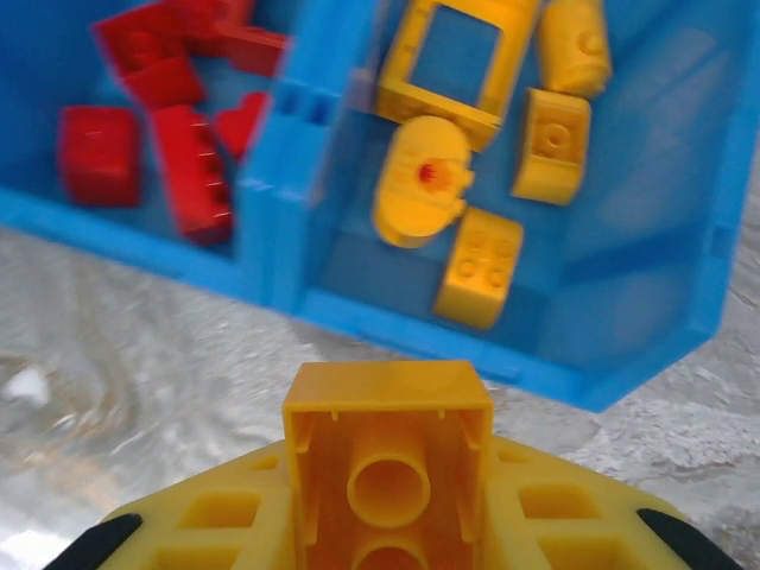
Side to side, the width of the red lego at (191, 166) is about 0.028 metres.
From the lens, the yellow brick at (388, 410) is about 0.072 metres away.
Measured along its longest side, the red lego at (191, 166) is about 0.070 metres.
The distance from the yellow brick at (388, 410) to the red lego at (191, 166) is 0.194 metres.
